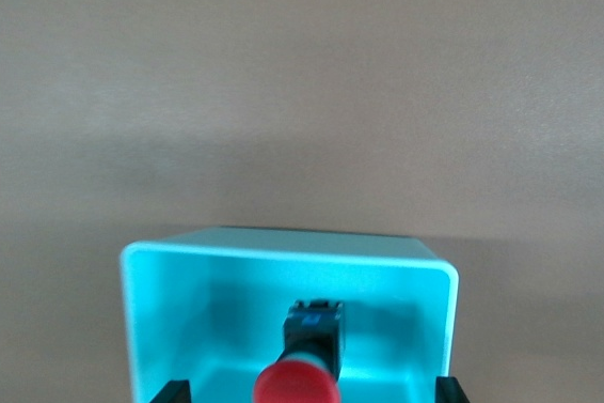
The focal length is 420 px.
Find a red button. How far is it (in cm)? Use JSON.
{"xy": [297, 397], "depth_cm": 17.9}
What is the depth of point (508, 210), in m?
0.229
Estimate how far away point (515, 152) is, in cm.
22.3
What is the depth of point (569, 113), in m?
0.216
